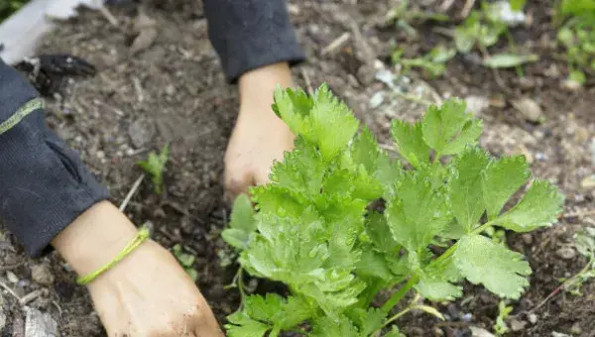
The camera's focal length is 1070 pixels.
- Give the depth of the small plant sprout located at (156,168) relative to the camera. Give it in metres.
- 0.839 m
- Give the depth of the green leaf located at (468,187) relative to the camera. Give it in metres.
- 0.662 m
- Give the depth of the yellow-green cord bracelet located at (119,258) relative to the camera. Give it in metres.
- 0.743 m
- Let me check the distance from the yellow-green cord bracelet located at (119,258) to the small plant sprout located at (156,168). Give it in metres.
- 0.115 m
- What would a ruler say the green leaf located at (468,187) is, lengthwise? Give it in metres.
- 0.051 m
